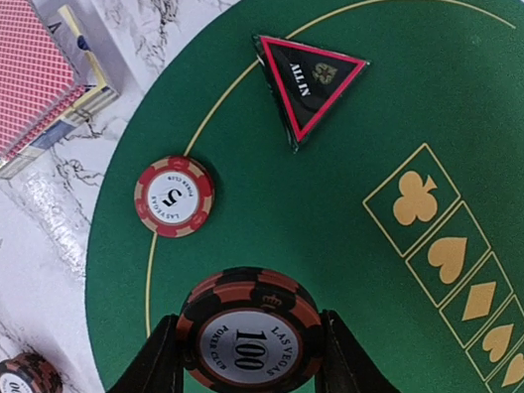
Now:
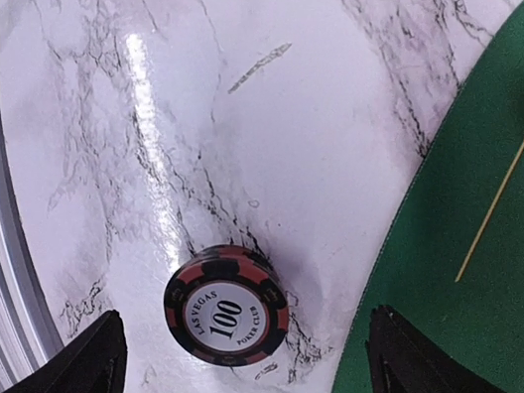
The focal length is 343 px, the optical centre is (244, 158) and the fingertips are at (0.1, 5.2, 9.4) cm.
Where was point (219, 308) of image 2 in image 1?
[11, 386]
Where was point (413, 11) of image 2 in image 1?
[50, 188]
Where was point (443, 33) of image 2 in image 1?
[70, 194]
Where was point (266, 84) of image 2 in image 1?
[0, 265]
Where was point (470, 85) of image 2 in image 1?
[96, 222]
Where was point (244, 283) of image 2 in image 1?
[17, 374]
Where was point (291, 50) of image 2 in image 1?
[3, 242]
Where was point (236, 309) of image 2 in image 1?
[17, 386]
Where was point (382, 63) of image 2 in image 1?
[43, 231]
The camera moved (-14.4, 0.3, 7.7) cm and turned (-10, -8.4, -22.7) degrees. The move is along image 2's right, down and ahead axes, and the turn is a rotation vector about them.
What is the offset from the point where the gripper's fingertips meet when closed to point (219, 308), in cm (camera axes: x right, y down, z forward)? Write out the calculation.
In image 1: (11, 386)
Lens distortion: too large to triangulate
Estimated depth ≈ 9.8 cm
Right of the camera ≈ -0.8 cm
Down from the camera ≈ 4.6 cm
From the fingertips = (right, down, depth) - fingertips = (-0.8, 4.6, 9.8) - (0.1, 5.2, 9.4) = (-0.9, -0.6, 0.4) cm
Would the fingertips close on that exact spot? maybe
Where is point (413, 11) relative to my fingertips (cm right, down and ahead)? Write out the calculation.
In image 1: (50, 188)
Lens distortion: too large to triangulate
Estimated depth ≈ 11.2 cm
Right of the camera ≈ 6.5 cm
Down from the camera ≈ -5.6 cm
From the fingertips = (right, down, depth) - fingertips = (6.5, -5.6, 11.2) - (0.1, 5.2, 9.4) = (6.4, -10.8, 1.8) cm
Would the fingertips close on that exact spot? no
